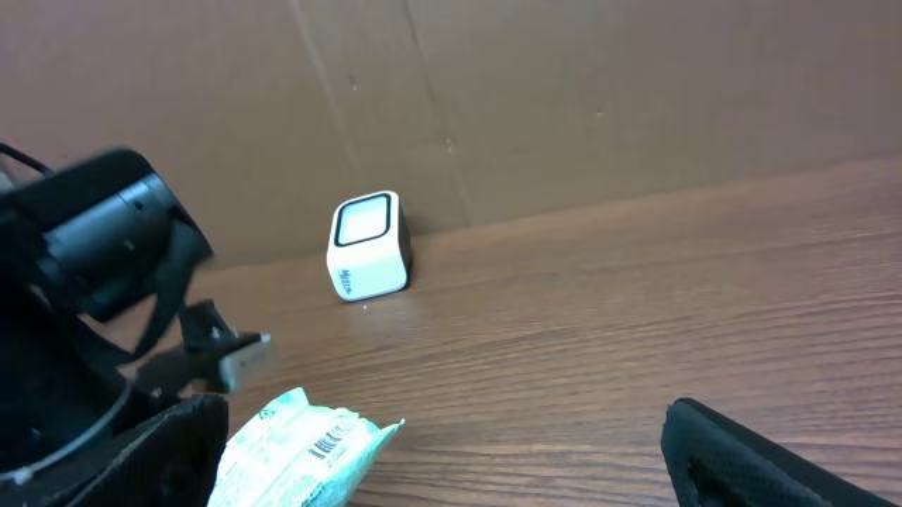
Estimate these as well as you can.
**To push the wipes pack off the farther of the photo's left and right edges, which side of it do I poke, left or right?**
Left.

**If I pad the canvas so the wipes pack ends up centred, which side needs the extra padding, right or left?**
Left.

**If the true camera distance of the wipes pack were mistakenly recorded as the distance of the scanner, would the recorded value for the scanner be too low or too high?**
Too low.

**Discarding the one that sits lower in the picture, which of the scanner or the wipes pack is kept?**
The scanner.

